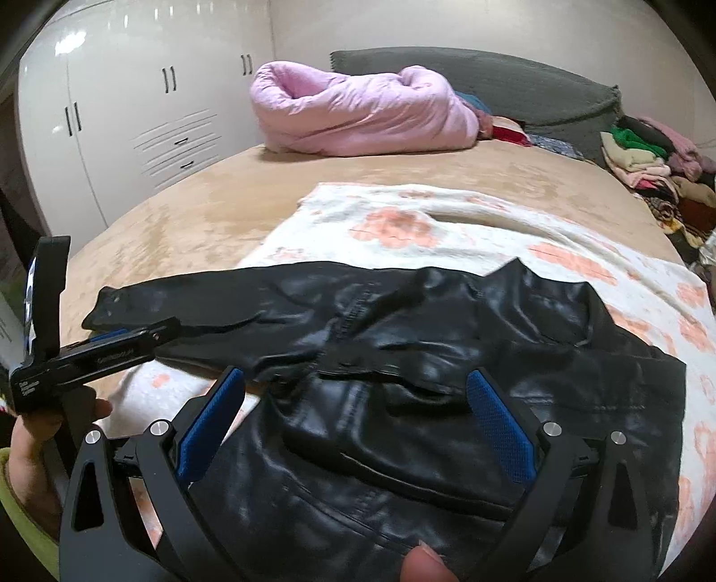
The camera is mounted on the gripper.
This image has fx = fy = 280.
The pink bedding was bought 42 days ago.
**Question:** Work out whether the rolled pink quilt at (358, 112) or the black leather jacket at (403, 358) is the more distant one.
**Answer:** The rolled pink quilt.

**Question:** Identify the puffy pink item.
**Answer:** A rolled-up quilt

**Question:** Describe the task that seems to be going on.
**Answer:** Someone seems to be folding a black leather-look garment on a bed using grippers.

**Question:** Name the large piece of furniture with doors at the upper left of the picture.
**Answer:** A white wardrobe

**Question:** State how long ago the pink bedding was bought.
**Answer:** 42 days ago

